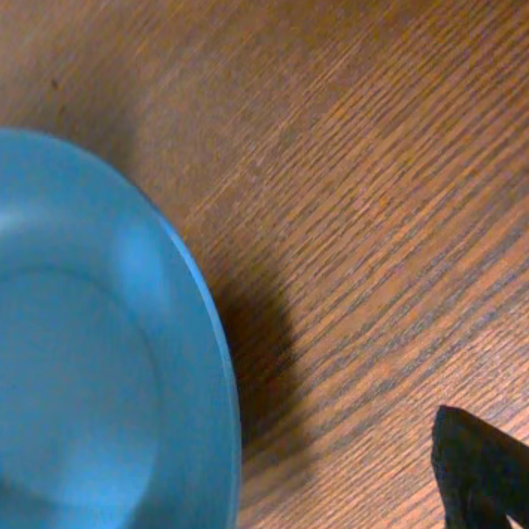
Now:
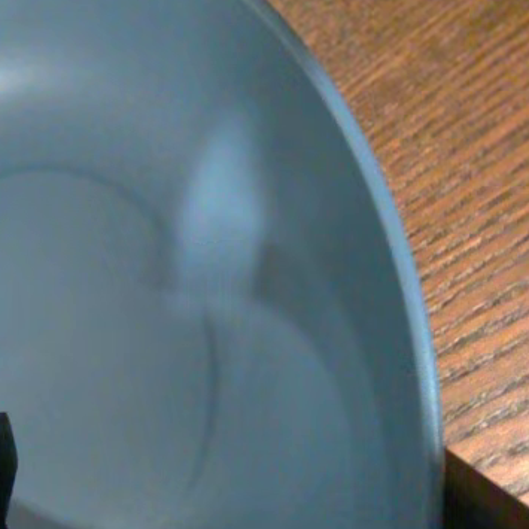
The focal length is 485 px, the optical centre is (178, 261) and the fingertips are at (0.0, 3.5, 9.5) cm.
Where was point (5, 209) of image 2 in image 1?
[11, 299]
